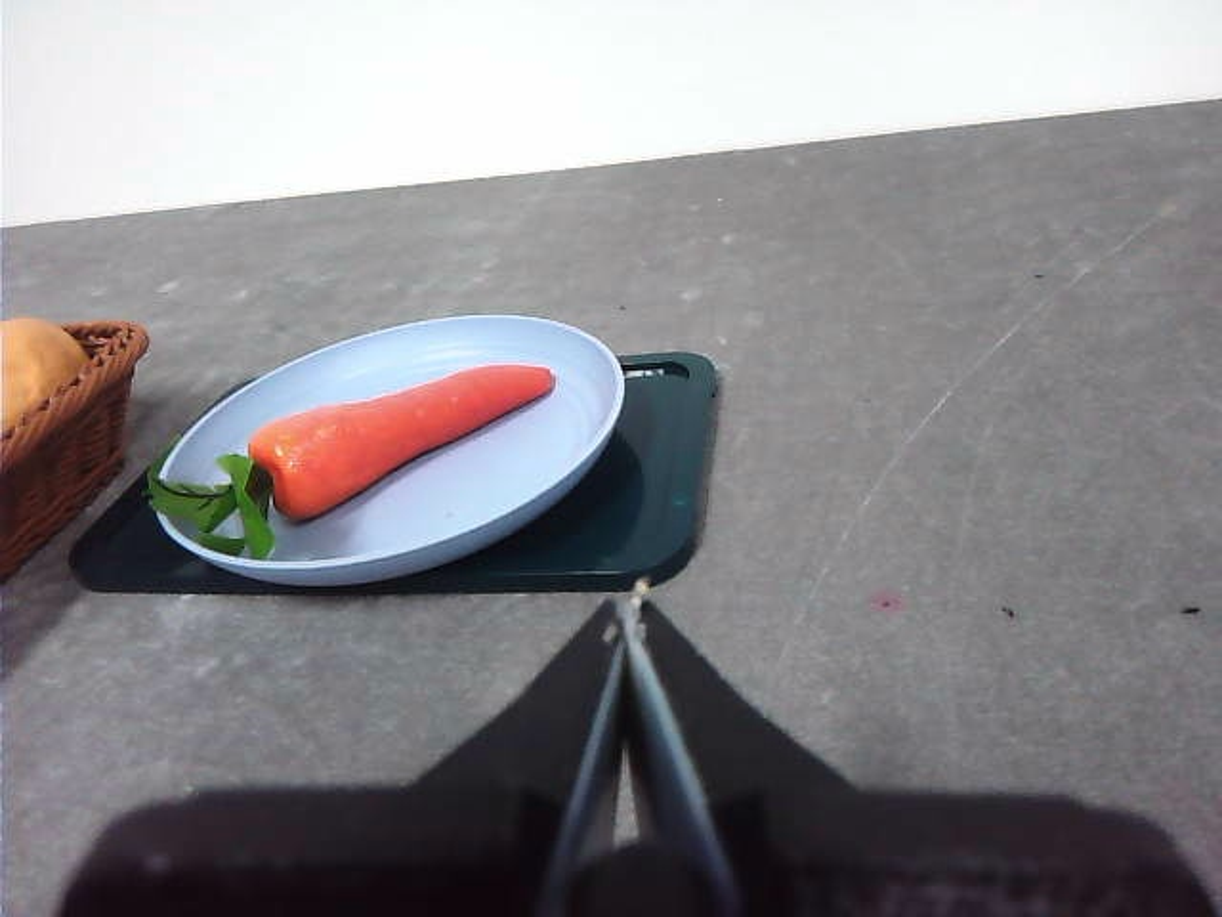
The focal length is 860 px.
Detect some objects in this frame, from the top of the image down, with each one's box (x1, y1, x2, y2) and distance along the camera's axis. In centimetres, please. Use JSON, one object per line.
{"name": "white plate", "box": [158, 315, 624, 586], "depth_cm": 35.4}
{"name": "bread roll", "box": [0, 317, 88, 430], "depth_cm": 38.8}
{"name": "brown wicker basket", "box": [0, 321, 149, 581], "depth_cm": 37.2}
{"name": "black tray", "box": [69, 353, 716, 594], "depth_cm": 33.6}
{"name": "orange carrot", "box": [248, 365, 554, 520], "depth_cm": 33.9}

